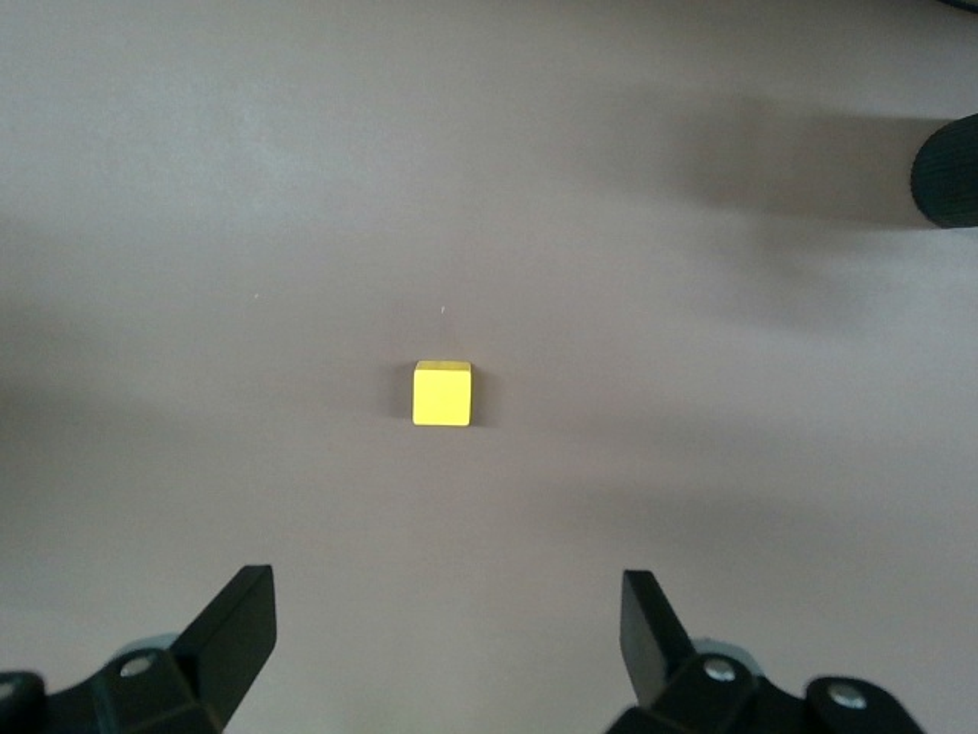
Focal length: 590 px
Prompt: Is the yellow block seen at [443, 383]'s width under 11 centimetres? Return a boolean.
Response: True

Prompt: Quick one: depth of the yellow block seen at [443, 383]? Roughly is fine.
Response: The camera is 52 centimetres from the yellow block seen at [443, 383].

